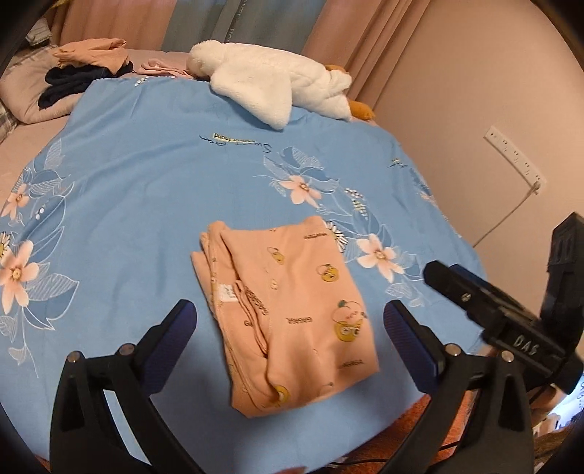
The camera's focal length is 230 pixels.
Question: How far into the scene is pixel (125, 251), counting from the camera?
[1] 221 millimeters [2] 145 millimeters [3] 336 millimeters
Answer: [1]

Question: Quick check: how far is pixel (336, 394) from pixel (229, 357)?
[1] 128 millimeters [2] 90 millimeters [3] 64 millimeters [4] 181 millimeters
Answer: [1]

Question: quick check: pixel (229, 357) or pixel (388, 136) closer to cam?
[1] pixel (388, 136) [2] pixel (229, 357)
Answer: [2]

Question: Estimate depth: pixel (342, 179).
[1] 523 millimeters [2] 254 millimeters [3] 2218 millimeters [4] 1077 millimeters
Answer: [1]

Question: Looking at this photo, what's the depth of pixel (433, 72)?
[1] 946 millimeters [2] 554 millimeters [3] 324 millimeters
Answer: [1]

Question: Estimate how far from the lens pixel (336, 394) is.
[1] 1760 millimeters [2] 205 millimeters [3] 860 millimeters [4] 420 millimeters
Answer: [2]

